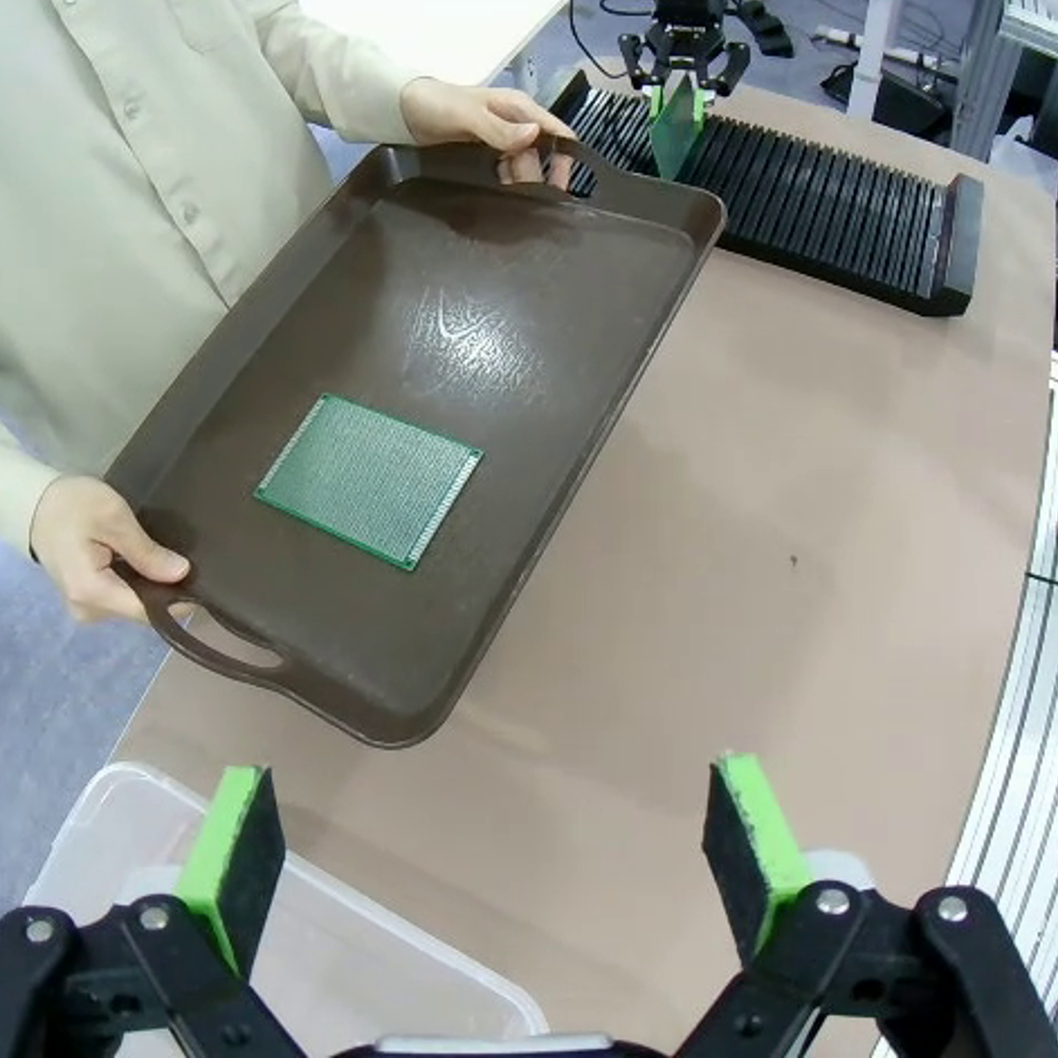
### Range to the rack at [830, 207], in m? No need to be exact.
0.70

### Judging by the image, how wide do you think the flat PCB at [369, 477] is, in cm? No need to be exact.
8

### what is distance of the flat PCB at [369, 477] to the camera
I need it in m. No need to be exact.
0.49

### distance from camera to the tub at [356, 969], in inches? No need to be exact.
19

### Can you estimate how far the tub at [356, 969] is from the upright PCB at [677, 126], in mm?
773

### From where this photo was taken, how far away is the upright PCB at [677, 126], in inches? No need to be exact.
28

